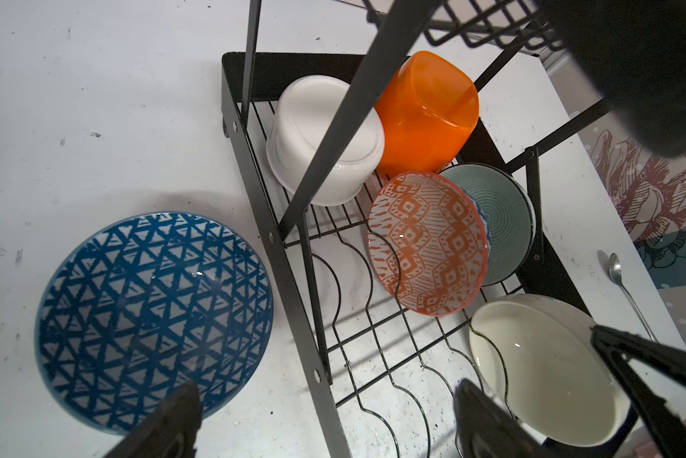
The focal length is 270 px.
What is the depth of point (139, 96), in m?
0.267
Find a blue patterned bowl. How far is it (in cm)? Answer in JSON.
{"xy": [156, 310], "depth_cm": 19.5}
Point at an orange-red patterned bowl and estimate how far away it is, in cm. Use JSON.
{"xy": [422, 216], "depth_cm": 26.9}
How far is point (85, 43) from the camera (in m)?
0.266
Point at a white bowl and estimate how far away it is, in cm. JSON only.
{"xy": [567, 397], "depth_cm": 22.7}
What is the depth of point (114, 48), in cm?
27.5
